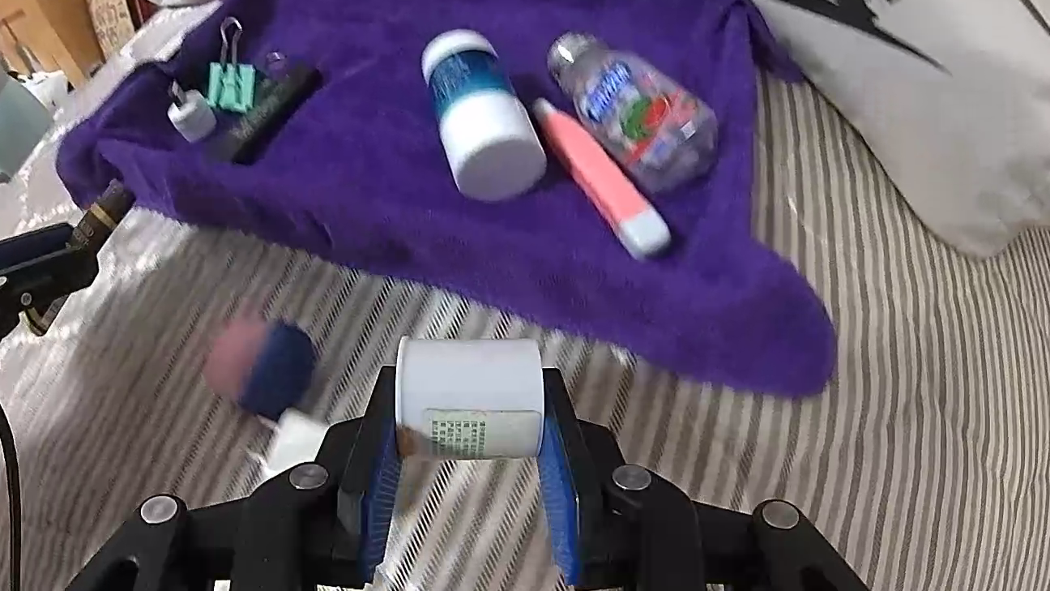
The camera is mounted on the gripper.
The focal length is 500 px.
Looking at the white labelled roll near (467, 397), how wide is it (inches)? Just the number.
1.2

Of the two, the white labelled roll near (467, 397) and the purple towel, which is closest to the camera?
white labelled roll

Work out how far the purple towel near (336, 196) is from the white labelled roll near (467, 397). Give it in inches. Just the number.
3.8

